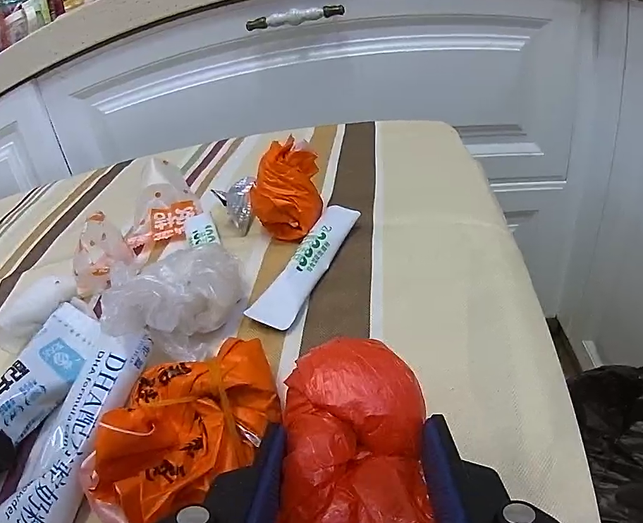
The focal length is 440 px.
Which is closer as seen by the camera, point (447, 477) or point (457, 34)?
point (447, 477)

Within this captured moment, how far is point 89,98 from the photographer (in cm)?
53.4

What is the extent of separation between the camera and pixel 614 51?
0.446 m

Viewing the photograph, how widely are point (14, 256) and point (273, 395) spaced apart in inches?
13.98

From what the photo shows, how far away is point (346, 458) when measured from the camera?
9.9 cm

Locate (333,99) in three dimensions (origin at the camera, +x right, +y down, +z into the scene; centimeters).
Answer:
(1.4, -21.8, 55.1)

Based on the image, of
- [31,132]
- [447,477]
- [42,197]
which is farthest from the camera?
[31,132]

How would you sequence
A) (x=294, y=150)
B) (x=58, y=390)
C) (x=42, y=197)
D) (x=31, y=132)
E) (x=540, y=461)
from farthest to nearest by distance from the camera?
(x=31, y=132), (x=42, y=197), (x=294, y=150), (x=58, y=390), (x=540, y=461)

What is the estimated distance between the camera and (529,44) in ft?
1.618

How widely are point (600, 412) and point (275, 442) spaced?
0.446 meters

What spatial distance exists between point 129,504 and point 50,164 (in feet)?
2.138

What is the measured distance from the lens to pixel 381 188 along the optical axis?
0.296m

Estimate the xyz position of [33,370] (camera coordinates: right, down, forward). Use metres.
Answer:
(-0.132, 0.044, 0.160)

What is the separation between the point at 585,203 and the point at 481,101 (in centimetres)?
25.0

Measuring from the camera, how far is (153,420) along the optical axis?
4.75 inches

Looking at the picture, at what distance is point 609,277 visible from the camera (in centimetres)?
56.9

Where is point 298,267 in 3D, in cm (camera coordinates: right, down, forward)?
(-1.1, 0.3, 21.3)

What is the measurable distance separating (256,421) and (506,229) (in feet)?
0.610

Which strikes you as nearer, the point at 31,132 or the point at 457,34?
the point at 457,34

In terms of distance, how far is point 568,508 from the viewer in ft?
0.348

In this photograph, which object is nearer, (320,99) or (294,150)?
(294,150)

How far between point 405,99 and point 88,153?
46.9 cm

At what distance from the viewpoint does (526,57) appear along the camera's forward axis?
50.5 cm
